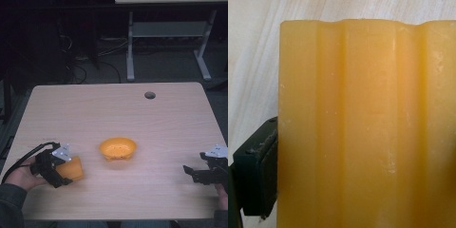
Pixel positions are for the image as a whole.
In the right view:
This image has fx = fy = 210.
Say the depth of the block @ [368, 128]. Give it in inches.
2.8 inches

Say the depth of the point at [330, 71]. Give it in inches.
2.9 inches

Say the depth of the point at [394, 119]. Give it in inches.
2.8 inches

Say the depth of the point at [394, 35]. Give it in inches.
2.8 inches

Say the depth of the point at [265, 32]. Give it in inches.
6.0 inches

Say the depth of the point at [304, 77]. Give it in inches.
2.9 inches

